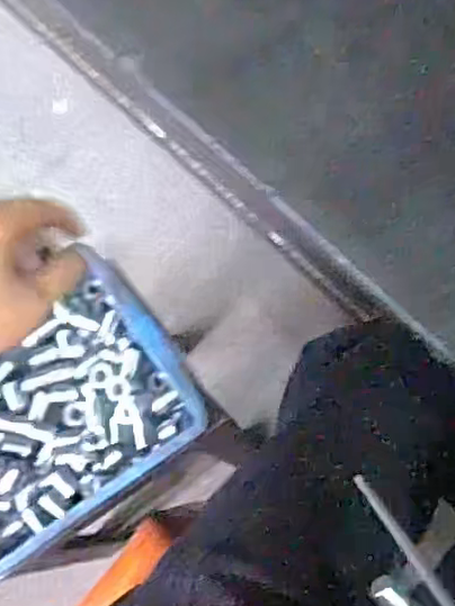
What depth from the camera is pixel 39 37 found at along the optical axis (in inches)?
44.98

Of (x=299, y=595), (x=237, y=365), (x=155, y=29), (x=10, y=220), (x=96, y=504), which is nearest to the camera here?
(x=10, y=220)

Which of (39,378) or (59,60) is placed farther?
(59,60)

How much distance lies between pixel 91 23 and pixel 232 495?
2.800 ft

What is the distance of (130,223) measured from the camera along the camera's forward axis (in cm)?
105.6

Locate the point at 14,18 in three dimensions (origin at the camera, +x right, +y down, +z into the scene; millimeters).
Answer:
(-306, -398, 1145)

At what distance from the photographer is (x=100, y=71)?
1.13 meters

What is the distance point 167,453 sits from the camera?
55.2 centimetres

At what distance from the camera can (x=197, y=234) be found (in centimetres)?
100.5

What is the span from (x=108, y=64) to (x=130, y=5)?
8.5cm

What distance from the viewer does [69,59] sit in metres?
1.14

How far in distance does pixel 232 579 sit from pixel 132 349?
0.21m

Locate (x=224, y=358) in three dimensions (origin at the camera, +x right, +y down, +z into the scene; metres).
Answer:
(-0.003, 0.083, 0.993)

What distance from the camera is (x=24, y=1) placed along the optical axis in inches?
44.88

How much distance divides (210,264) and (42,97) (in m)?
0.38

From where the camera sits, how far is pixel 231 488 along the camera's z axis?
1.646 ft

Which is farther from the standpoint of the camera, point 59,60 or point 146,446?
point 59,60

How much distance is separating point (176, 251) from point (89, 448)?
47.9 centimetres

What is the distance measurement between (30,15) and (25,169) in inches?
8.37

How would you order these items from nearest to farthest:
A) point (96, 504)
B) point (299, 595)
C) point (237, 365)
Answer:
point (299, 595) → point (96, 504) → point (237, 365)

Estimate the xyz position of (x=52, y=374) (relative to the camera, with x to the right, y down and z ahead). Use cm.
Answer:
(-14.8, 6.5, 60.7)

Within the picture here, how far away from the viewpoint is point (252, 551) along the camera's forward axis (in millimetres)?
475

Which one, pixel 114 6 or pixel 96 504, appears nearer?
pixel 96 504
